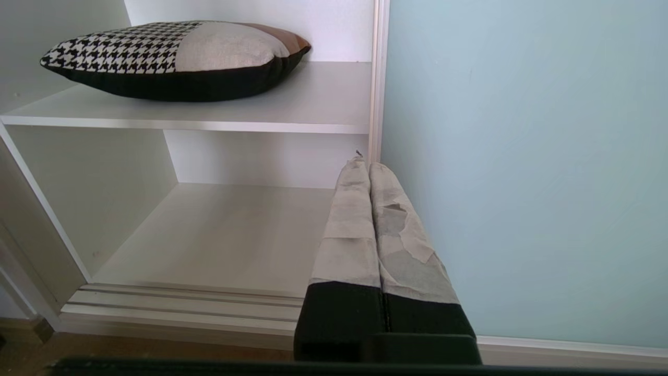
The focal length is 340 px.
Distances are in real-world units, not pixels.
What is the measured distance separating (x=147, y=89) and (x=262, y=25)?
15.53 inches

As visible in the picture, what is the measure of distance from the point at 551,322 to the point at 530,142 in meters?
0.471

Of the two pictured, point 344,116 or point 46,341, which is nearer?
point 344,116

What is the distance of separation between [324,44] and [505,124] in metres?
0.578

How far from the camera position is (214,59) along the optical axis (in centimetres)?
58.9

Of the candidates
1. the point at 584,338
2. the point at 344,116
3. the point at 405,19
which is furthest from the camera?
the point at 584,338

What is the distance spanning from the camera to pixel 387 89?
0.485 metres

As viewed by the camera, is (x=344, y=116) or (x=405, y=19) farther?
(x=344, y=116)

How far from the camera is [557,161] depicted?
1.733ft

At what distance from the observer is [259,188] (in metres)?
1.174

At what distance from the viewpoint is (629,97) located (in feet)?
1.530

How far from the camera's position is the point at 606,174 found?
0.536 m

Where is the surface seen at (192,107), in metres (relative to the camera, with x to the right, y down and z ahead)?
(-0.279, -0.159, 0.655)

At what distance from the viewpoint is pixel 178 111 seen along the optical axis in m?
0.643

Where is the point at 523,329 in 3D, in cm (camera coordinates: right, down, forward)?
(42.8, 32.0, 76.2)

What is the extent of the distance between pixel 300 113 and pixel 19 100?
58.2cm

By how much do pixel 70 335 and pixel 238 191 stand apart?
0.590 metres

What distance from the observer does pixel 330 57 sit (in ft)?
3.038

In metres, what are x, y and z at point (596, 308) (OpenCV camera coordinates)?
(0.558, 0.256, 0.715)

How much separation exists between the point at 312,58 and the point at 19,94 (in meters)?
0.652

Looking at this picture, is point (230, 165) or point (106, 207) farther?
point (230, 165)

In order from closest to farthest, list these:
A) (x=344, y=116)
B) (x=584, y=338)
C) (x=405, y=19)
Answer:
1. (x=405, y=19)
2. (x=344, y=116)
3. (x=584, y=338)

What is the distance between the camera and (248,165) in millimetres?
1152
